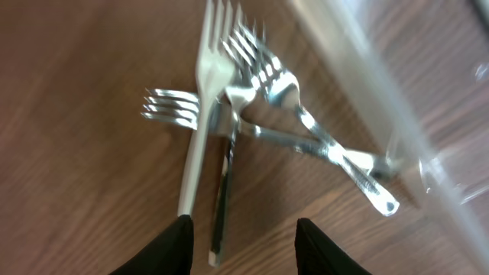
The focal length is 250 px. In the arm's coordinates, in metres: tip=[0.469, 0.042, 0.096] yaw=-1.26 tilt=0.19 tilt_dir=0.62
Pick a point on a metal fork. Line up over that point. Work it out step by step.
Metal fork: at (172, 107)
Going straight down, the gripper lands at: (252, 145)
Offset right in the picture ≈ -0.061 m
Offset up in the picture ≈ 0.029 m
Picture right, in the arm's axes = (cos(yaw), sin(yaw)) = (cos(-1.26), sin(-1.26)) = (0.306, -0.952)
Picture up, in the arm's axes = (-sin(yaw), cos(yaw)) = (0.952, 0.306)
Move = offset right * picture right + offset up * picture up = -0.061 * (0.306, -0.952) + 0.029 * (0.952, 0.306) = (0.009, 0.067) m
New position = tip + move = (0.469, 0.042) + (0.009, 0.067) = (0.478, 0.109) m
Distance to move = sqrt(0.009^2 + 0.067^2) = 0.068 m
Lined up before the move (within 0.02 m)? 0.068 >= 0.02, so no
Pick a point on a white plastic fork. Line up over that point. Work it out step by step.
White plastic fork: at (216, 69)
Going straight down, the gripper lands at: (252, 145)
Offset right in the picture ≈ -0.026 m
Offset up in the picture ≈ 0.057 m
Picture right, in the arm's axes = (cos(yaw), sin(yaw)) = (cos(-1.26), sin(-1.26)) = (0.306, -0.952)
Picture up, in the arm's axes = (-sin(yaw), cos(yaw)) = (0.952, 0.306)
Move = offset right * picture right + offset up * picture up = -0.026 * (0.306, -0.952) + 0.057 * (0.952, 0.306) = (0.046, 0.042) m
New position = tip + move = (0.469, 0.042) + (0.046, 0.042) = (0.515, 0.084) m
Distance to move = sqrt(0.046^2 + 0.042^2) = 0.062 m
Lined up before the move (within 0.02 m)? 0.062 >= 0.02, so no
